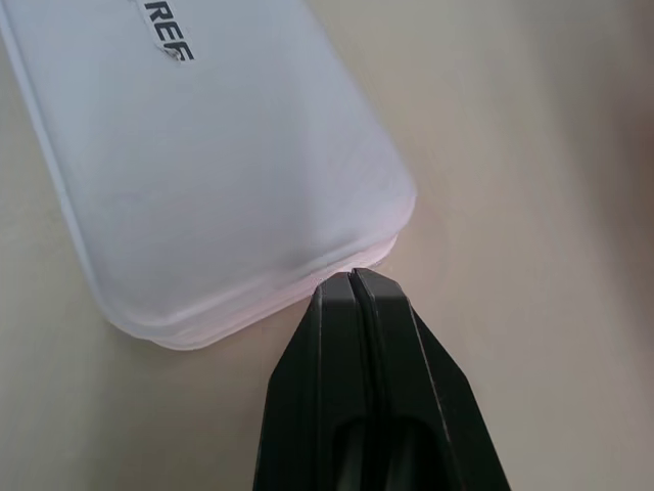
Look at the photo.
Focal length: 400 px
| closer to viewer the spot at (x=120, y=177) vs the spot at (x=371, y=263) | the spot at (x=120, y=177) |
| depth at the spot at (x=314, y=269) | 94 mm |
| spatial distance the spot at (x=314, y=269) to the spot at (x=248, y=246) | 16 mm |
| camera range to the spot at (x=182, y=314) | 86 mm |
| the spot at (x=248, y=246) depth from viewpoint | 91 mm |
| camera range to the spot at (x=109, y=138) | 94 mm |
